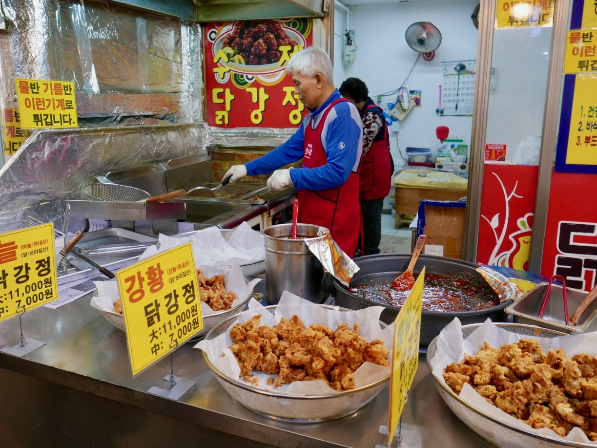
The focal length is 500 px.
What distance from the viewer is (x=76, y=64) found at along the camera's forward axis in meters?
2.85

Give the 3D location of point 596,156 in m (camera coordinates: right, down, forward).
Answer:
(1.82, -0.41, 3.15)

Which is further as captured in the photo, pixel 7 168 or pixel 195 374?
pixel 7 168

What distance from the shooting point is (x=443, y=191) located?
234 inches

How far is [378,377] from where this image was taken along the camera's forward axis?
1.04 m

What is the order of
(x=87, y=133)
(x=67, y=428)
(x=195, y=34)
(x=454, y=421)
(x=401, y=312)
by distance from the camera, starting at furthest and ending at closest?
(x=195, y=34) → (x=87, y=133) → (x=67, y=428) → (x=454, y=421) → (x=401, y=312)

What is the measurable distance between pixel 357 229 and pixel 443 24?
4.84 meters

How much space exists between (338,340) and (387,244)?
4.77 m

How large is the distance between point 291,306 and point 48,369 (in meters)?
0.64

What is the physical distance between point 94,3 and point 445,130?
16.5 ft

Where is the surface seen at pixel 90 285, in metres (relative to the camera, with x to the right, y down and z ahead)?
(-0.75, 0.22, 1.79)

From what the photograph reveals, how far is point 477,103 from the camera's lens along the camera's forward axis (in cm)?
335

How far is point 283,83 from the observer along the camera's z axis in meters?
3.99

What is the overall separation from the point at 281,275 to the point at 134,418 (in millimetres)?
570

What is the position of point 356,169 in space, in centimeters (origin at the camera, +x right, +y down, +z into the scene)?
(32, -30, 279)

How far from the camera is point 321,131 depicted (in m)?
2.69

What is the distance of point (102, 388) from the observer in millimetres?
1193

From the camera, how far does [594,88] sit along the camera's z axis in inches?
121

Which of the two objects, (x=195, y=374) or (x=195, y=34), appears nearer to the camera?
(x=195, y=374)

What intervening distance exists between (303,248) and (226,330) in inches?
14.7

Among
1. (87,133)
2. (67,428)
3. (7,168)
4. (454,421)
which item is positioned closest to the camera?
(454,421)

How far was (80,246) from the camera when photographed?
2.27m
